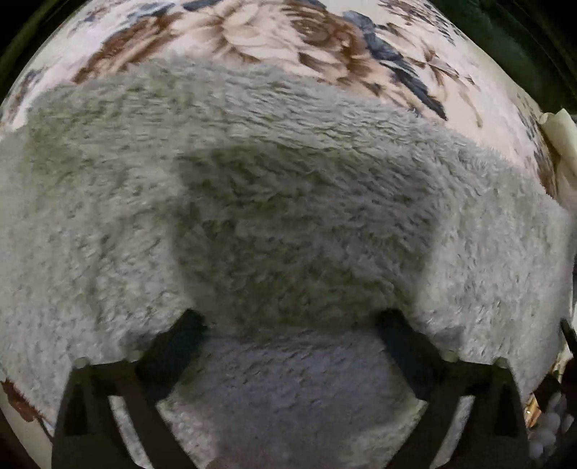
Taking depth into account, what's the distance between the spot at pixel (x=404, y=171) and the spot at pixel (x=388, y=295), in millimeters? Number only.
72

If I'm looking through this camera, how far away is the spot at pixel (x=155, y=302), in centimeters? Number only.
9.7

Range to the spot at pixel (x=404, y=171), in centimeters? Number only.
11.1

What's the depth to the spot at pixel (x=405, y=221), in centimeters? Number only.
11.2

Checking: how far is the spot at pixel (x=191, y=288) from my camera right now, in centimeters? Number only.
10.1

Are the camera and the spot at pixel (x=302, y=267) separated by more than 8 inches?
No.

